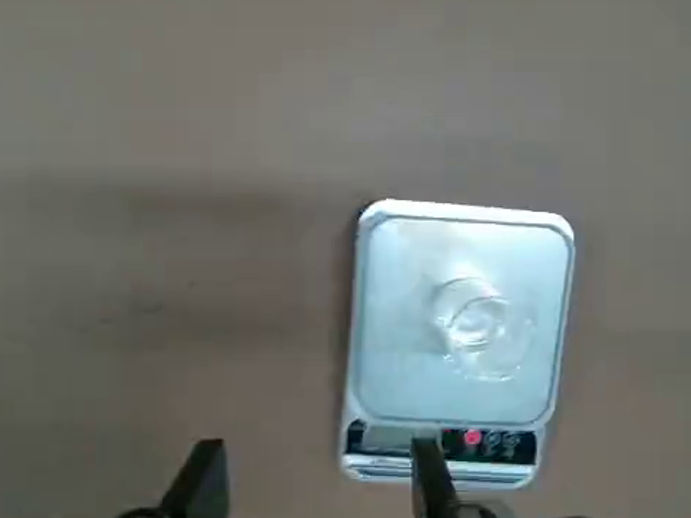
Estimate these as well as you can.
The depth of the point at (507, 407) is 39cm.
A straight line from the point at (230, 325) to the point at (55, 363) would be 13cm long.
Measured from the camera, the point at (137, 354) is 41cm away.
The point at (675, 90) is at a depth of 38cm.
